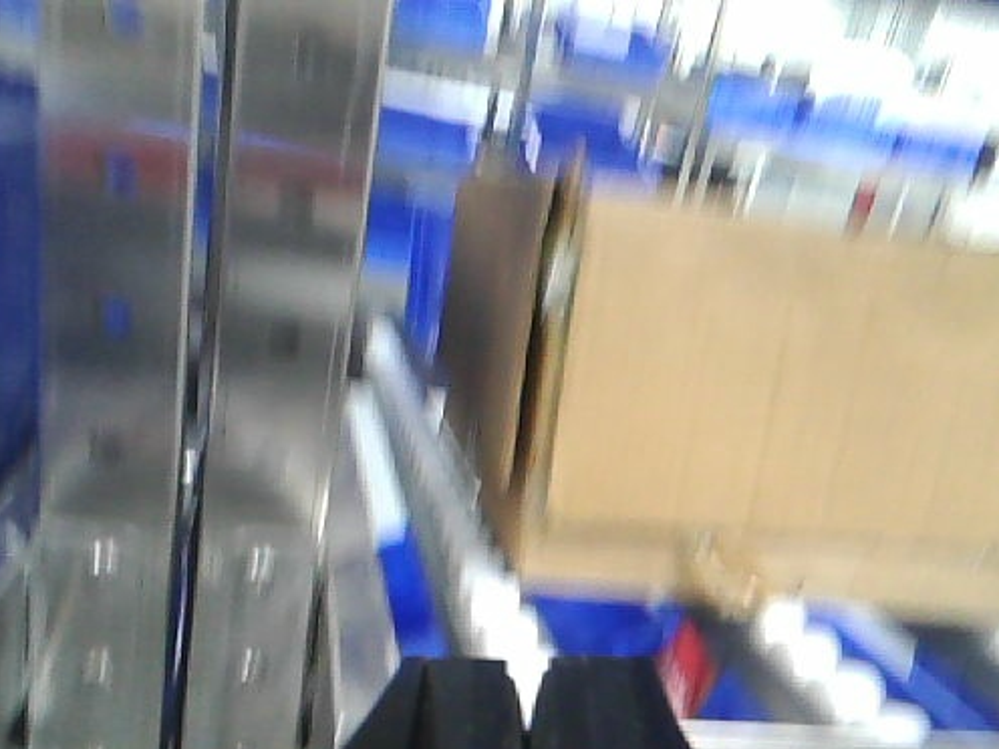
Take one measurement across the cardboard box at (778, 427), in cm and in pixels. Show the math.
Real size ≈ 17.2 cm
Opposite edges: (757, 586), (805, 231)
Size in pixels = √((805 − 757)² + (586 − 231)²) = 358 px
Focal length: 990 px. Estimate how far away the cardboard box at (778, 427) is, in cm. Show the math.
Depth = focal length × real size / size in pixels = 990 × 17.2 / 358 = 47.6 cm
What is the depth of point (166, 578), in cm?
40.0
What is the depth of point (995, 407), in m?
0.498
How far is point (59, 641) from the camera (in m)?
0.402
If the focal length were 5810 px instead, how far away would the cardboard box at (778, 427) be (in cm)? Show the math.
Depth = focal length × real size / size in pixels = 5810 × 17.2 / 358 = 279.1 cm
